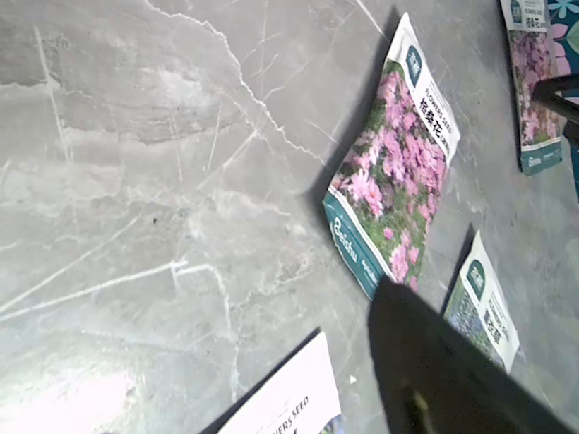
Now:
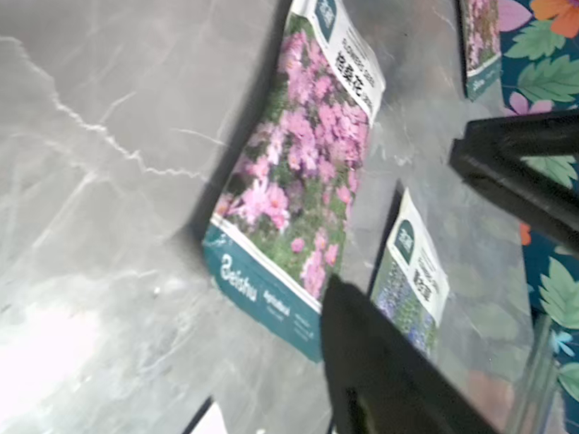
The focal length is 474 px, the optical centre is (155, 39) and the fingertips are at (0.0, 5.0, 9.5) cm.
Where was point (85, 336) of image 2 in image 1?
[246, 238]
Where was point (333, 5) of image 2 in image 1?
[419, 60]
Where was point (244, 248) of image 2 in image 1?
[350, 217]
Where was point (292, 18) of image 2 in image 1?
[388, 62]
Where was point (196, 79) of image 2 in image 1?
[320, 90]
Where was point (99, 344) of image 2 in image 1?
[253, 248]
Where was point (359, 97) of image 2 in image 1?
[438, 138]
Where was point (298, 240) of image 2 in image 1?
[388, 230]
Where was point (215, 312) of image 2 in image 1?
[325, 264]
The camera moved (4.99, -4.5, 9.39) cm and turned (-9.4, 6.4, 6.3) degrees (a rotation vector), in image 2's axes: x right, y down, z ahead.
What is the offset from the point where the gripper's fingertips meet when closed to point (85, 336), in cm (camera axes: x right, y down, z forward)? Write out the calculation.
Match in image 1: (246, 238)
Lens distortion: small
With the camera's turn undone = (246, 238) rotated by (9.4, -6.4, -6.3) degrees = (205, 142)
Disparity in y = 142 - 336 = -194 px
Pixels from centre = 142 - 39 = 103 px
Depth = (focal length × move down - pixels from centre × move ahead) / disparity = (474 × (-4.5) - 103 × 9.39) / (-194) = (-2133 - 967.17) / (-194) = -3100.17 / (-194) = 16.0 cm
Right of the camera ≈ -2.3 cm
Down from the camera ≈ 9.4 cm
Offset = (right, down, depth) - fingertips = (-2.3, 9.4, 16.0) - (0.0, 5.0, 9.5) = (-2.3, 4.4, 6.5) cm
If I closed now, would that point be between the fingertips? no
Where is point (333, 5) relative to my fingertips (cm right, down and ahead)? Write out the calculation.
Match in image 1: (419, 60)
Lens distortion: small, but non-square pixels can throw off triangulation
Depth by eye ≈ 26.8 cm
Right of the camera = (x - centre x) × depth / focal length = (333 - 155) × 26.8 / 474 = 10.1 cm
Down from the camera = (y - centre y) × depth / focal length = (5 - 39) × 26.8 / 474 = -1.9 cm
Offset = (right, down, depth) - fingertips = (10.1, -1.9, 26.8) - (0.0, 5.0, 9.5) = (10.1, -6.9, 17.3) cm
If I closed now, would that point be between the fingertips? no
